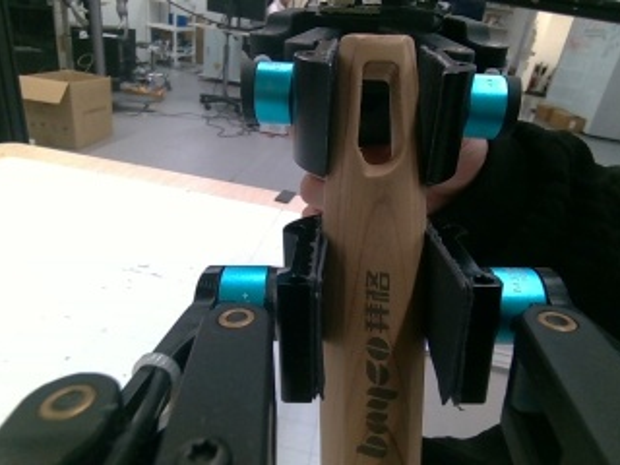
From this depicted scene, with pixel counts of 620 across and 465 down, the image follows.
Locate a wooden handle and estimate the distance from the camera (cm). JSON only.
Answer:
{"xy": [371, 291], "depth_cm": 7.9}

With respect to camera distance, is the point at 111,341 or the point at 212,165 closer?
the point at 111,341

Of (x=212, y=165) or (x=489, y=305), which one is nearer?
(x=489, y=305)

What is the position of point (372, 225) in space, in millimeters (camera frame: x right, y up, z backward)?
(12, 1, -79)

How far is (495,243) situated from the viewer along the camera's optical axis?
25.1cm

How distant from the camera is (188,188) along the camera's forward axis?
22.55 inches

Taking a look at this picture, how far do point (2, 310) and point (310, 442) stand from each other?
249mm

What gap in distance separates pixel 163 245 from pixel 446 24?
0.35m

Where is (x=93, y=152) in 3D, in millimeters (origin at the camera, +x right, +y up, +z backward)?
(-1202, 449, -2396)

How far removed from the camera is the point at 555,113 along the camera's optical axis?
4130 millimetres

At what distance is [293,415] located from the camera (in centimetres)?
26.9

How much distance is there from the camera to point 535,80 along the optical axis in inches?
166.05

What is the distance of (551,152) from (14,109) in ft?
4.79

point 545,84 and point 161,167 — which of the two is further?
point 545,84

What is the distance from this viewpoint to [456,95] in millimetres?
94

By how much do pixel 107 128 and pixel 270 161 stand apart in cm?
102.3

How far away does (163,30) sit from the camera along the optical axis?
15.065ft

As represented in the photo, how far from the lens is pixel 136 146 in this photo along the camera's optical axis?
2578mm
